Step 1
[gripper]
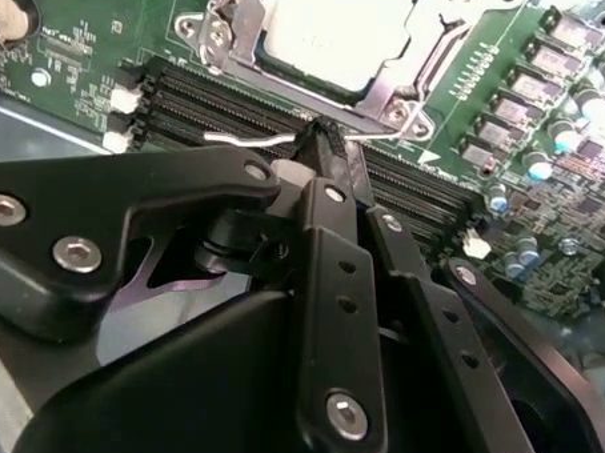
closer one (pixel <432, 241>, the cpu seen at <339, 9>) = the cpu seen at <339, 9>
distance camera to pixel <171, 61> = 20 cm
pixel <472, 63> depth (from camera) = 18 cm
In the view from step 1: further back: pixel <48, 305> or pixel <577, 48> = pixel <577, 48>
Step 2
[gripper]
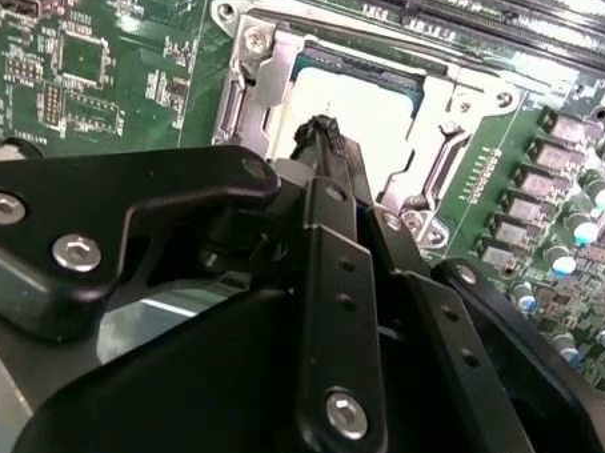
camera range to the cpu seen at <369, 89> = 17 cm
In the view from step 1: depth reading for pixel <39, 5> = 19 cm
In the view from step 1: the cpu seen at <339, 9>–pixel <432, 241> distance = 11 cm
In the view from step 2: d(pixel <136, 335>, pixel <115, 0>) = 12 cm
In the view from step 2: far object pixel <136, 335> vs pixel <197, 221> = pixel <136, 335>
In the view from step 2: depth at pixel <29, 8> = 16 cm
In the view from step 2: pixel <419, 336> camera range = 9 cm
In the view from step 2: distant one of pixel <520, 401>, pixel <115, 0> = pixel <115, 0>
